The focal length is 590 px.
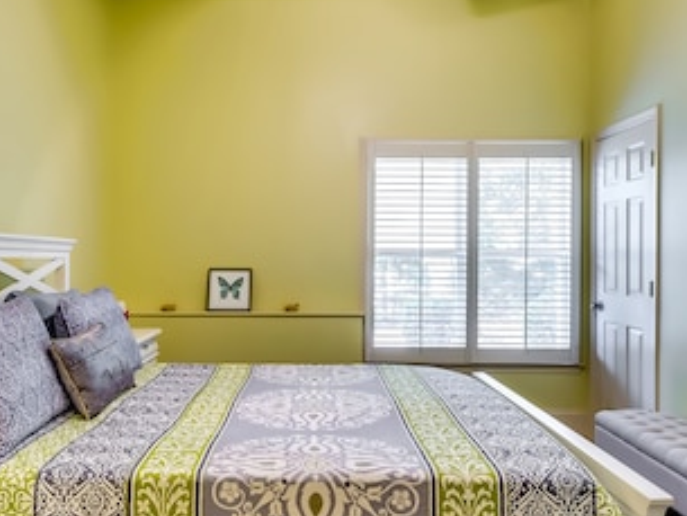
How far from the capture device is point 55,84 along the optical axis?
3086 millimetres

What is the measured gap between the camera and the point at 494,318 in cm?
414

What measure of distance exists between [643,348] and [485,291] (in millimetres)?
1033

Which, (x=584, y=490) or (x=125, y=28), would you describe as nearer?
(x=584, y=490)

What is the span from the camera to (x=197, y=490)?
4.68 ft

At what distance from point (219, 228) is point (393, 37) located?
1754mm

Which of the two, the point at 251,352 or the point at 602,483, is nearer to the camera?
the point at 602,483

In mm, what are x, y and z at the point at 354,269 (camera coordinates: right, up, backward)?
(63, -80, -4096)

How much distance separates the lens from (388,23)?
4046mm

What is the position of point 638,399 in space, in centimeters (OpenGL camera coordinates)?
(166, -81, -348)

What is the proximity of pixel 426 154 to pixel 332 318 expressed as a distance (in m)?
1.29

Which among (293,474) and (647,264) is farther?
(647,264)

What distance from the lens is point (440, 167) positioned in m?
4.12

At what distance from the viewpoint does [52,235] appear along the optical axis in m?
3.08

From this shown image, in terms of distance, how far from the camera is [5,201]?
2.60 metres

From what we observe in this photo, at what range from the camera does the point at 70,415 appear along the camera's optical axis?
1.87 m

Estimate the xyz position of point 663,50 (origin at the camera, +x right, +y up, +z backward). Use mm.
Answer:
(1680, 1097, -3275)

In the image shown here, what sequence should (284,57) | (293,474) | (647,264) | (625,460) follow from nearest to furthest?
(293,474), (625,460), (647,264), (284,57)

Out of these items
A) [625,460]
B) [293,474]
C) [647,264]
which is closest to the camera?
[293,474]

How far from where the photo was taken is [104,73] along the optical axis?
12.6 ft

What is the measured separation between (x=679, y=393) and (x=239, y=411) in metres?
2.33

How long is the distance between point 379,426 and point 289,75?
2811mm

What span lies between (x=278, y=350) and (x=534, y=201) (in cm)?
202
